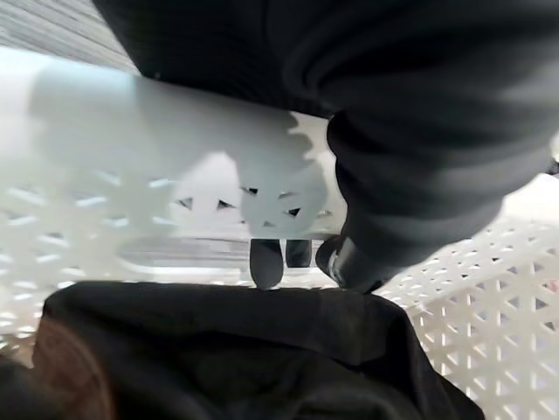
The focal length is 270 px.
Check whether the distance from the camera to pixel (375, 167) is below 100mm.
Yes.
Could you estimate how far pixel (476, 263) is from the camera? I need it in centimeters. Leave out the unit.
17.7
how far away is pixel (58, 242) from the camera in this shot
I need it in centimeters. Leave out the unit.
7.6
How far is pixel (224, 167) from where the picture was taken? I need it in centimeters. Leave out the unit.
6.6
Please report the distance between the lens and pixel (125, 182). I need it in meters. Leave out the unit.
0.064
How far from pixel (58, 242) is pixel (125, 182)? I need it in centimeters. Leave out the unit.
3.2
